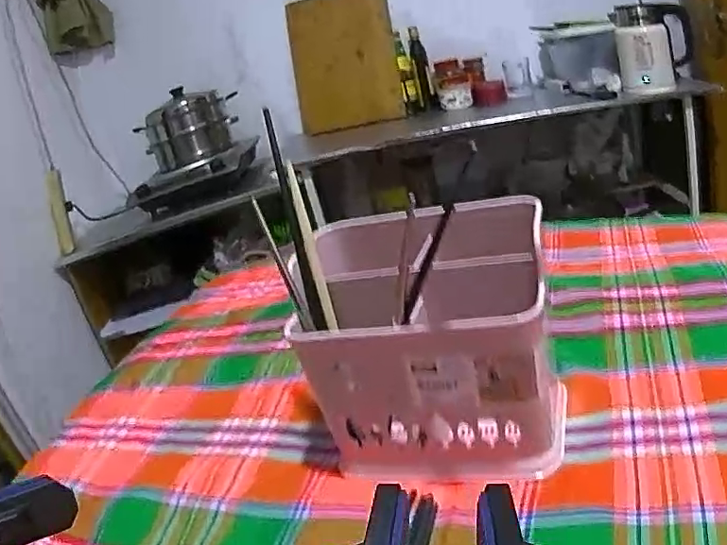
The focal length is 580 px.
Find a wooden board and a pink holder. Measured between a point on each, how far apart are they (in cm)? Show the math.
Wooden board: at (343, 55), depth ≈ 156.9 cm
Pink holder: at (433, 348), depth ≈ 30.7 cm
Difference across the image ≈ 94.2 cm
Depth difference = 156.9 − 30.7 = 126.2 cm
Straight-line distance = √(difference across the image² + depth difference²) = √(94.2² + 126.2²) = 157.5 cm
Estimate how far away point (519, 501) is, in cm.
32.9
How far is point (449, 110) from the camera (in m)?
1.58
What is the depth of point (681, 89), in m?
1.29
